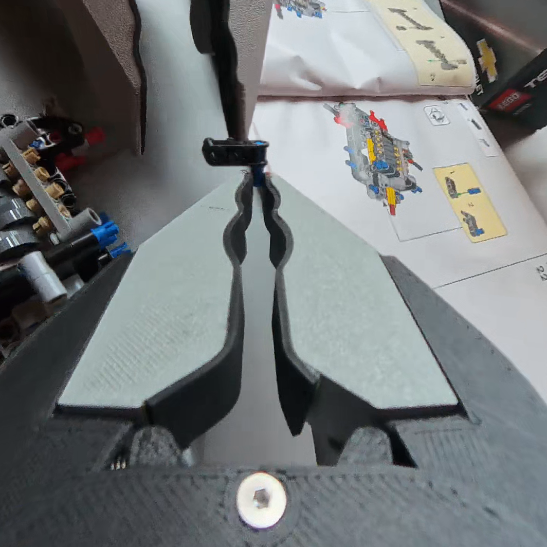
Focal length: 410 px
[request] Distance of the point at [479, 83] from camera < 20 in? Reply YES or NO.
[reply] YES
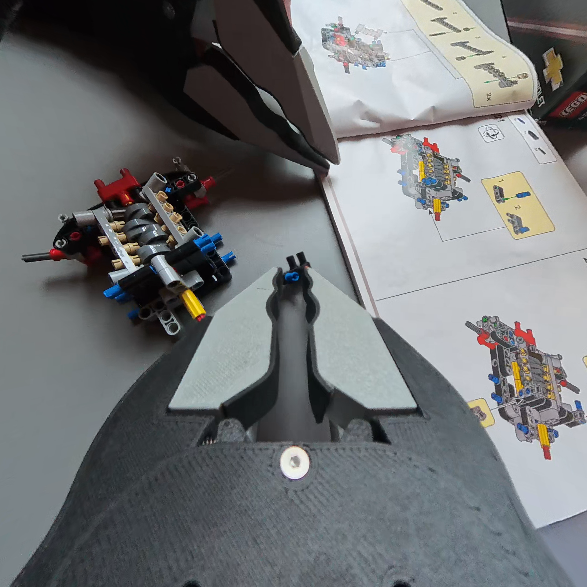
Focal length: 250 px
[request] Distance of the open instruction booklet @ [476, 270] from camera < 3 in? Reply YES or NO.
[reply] NO
